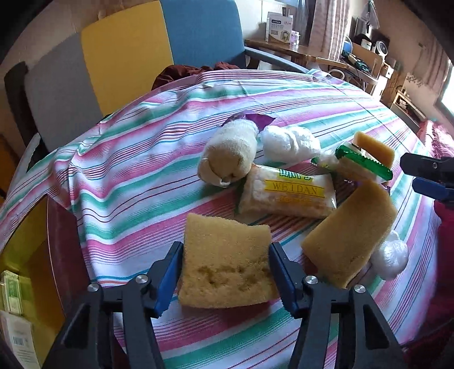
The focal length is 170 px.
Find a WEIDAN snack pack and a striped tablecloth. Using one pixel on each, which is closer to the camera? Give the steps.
WEIDAN snack pack: pixel (289, 193), depth ≈ 15.0 cm
Striped tablecloth: pixel (127, 170), depth ≈ 19.3 cm
Compare the depths: 15.0 < 19.3
Answer: WEIDAN snack pack
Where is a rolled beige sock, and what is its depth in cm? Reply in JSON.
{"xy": [230, 153], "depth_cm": 14.6}
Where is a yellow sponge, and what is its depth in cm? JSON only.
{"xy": [227, 264], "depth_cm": 10.8}
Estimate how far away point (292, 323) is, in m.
0.107
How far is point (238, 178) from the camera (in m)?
0.162
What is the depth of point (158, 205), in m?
0.167
